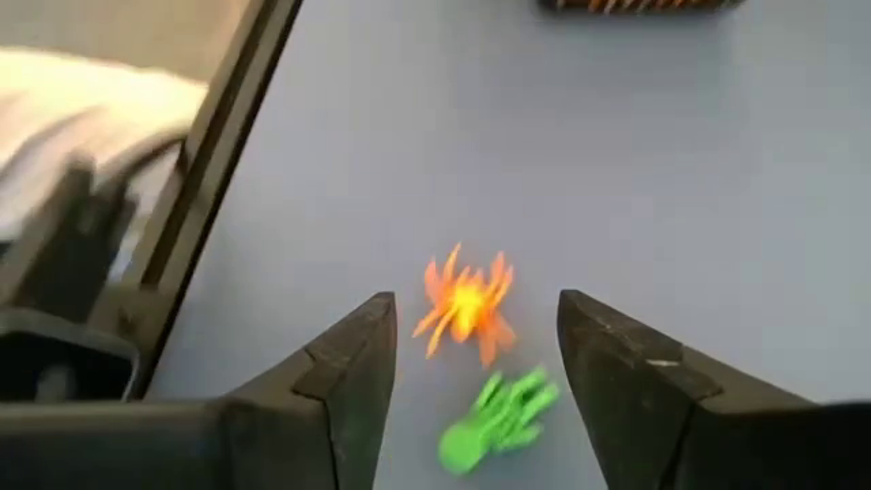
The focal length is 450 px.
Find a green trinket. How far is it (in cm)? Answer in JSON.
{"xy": [500, 414], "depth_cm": 12.0}
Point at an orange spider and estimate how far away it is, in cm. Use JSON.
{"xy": [466, 306], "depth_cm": 13.7}
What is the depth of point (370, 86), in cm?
17.7
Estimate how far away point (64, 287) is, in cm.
10.7
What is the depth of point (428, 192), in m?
0.16
